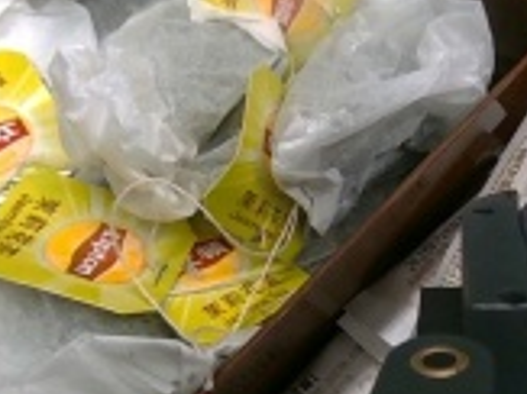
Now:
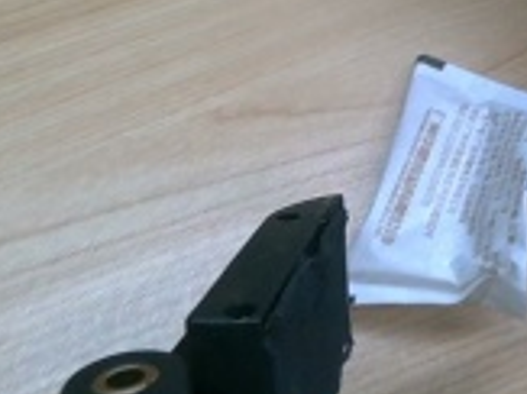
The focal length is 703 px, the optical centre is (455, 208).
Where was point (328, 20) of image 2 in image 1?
out of view
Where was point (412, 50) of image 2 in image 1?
out of view
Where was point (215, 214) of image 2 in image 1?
out of view
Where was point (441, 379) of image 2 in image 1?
out of view
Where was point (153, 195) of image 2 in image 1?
out of view
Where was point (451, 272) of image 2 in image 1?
out of view
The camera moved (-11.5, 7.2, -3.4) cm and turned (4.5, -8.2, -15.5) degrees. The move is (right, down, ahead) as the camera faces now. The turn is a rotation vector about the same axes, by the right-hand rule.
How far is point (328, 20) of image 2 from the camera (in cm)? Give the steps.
In image 1: out of view, so can't triangulate
Depth by eye ≈ 17.5 cm
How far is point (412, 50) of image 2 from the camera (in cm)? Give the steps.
In image 1: out of view, so can't triangulate
Depth by eye ≈ 17.6 cm
